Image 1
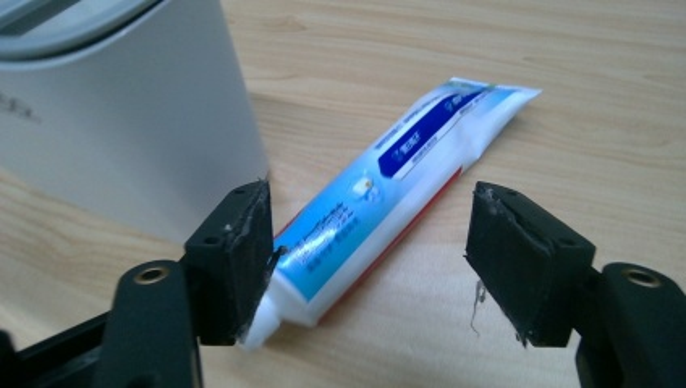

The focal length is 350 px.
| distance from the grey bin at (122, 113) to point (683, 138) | 28 cm |
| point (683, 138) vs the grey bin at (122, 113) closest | the grey bin at (122, 113) |
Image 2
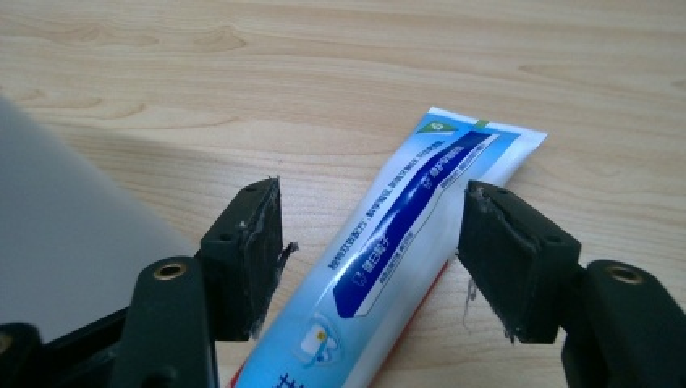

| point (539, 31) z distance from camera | 21 cm |
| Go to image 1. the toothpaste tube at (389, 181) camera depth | 16 cm |
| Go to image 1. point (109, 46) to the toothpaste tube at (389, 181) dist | 11 cm |
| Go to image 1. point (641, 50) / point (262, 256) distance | 31 cm |
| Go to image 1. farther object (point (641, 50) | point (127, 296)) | point (641, 50) |
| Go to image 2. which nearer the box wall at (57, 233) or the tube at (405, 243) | the box wall |
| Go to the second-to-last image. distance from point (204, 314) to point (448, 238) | 13 cm |
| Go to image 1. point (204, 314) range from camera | 7 cm |
